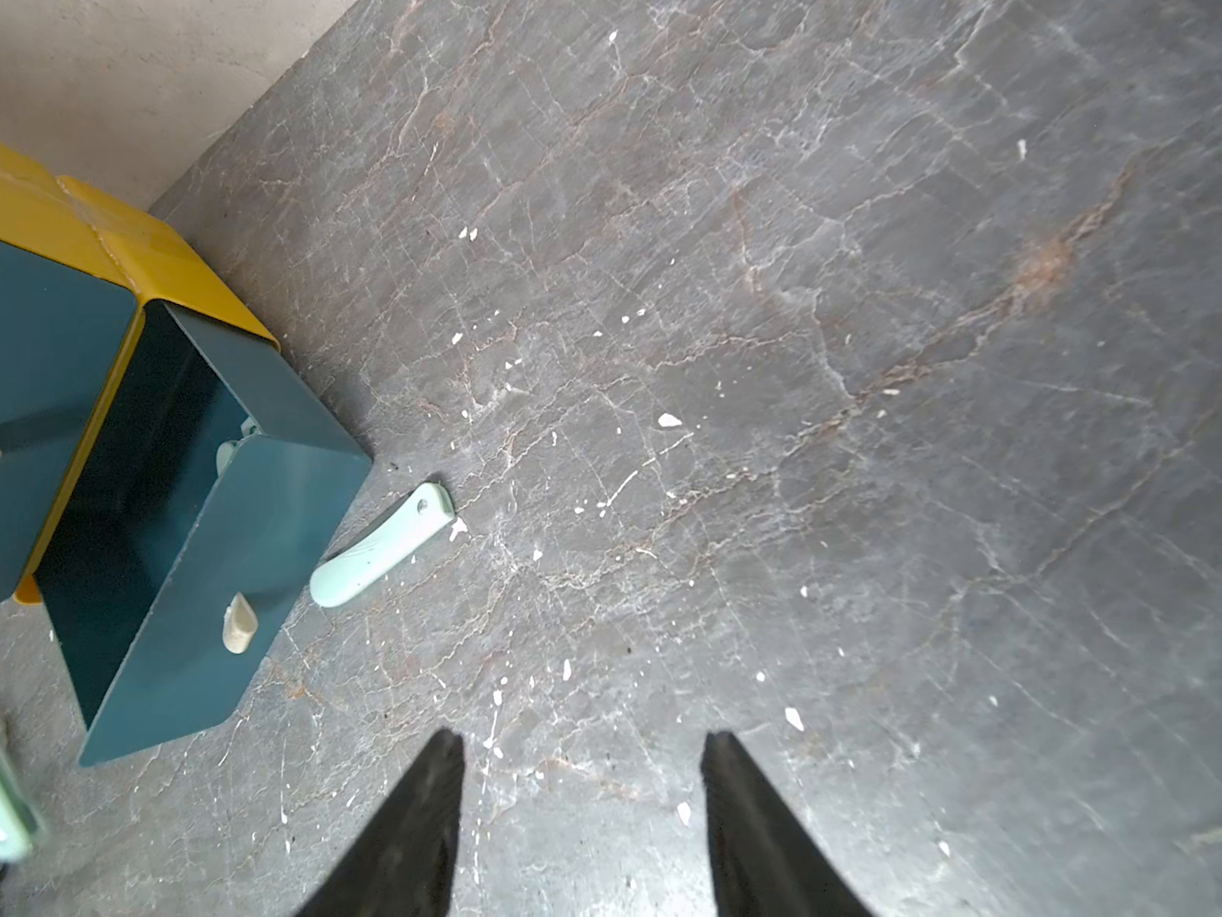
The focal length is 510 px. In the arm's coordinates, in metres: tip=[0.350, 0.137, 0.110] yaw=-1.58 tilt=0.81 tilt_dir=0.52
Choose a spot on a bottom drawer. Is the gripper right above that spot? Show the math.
Bottom drawer: pixel (144, 568)
Where the gripper would land: (723, 669)
Offset right in the image ~ -0.387 m
Offset up in the image ~ 0.033 m
Image right, in the arm's axes = (cos(yaw), sin(yaw)) = (cos(-1.58), sin(-1.58)) = (-0.009, -1.000)
Image up, in the arm's axes = (-sin(yaw), cos(yaw)) = (1.000, -0.009)
Move = offset right * image right + offset up * image up = -0.387 * (-0.009, -1.000) + 0.033 * (1.000, -0.009) = (0.036, 0.387) m
Target = tip + move = (0.350, 0.137) + (0.036, 0.387) = (0.386, 0.524) m
Distance to move = sqrt(0.036**2 + 0.387**2) = 0.389 m
Lined up (within 0.02 m)? 0.389 >= 0.02, so no
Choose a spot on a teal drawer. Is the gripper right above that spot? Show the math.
Teal drawer: pixel (1, 329)
Where the gripper would land: (723, 669)
Offset right in the image ~ -0.280 m
Offset up in the image ~ 0.128 m
Image right, in the arm's axes = (cos(yaw), sin(yaw)) = (cos(-1.58), sin(-1.58)) = (-0.009, -1.000)
Image up, in the arm's axes = (-sin(yaw), cos(yaw)) = (1.000, -0.009)
Move = offset right * image right + offset up * image up = -0.280 * (-0.009, -1.000) + 0.128 * (1.000, -0.009) = (0.131, 0.279) m
Target = tip + move = (0.350, 0.137) + (0.131, 0.279) = (0.481, 0.416) m
Distance to move = sqrt(0.131**2 + 0.279**2) = 0.308 m
Lined up (within 0.02 m)? 0.308 >= 0.02, so no
